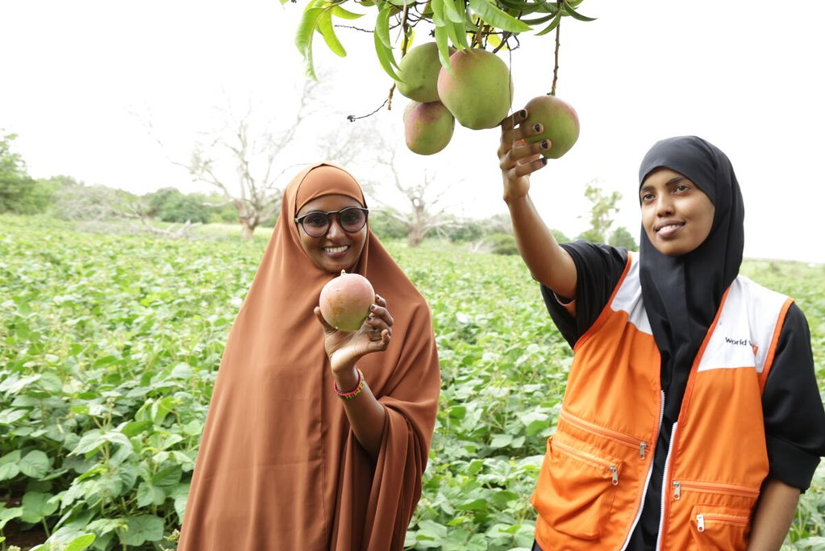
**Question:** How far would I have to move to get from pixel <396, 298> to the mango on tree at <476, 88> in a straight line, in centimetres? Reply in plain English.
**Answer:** The real-world distance between pixel <396, 298> and the mango on tree at <476, 88> is approximately 86.9 cm.

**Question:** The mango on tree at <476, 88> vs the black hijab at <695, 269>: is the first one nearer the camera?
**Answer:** Yep

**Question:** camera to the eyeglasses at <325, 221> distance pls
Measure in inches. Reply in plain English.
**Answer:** The eyeglasses at <325, 221> sits 73.9 in from the camera.

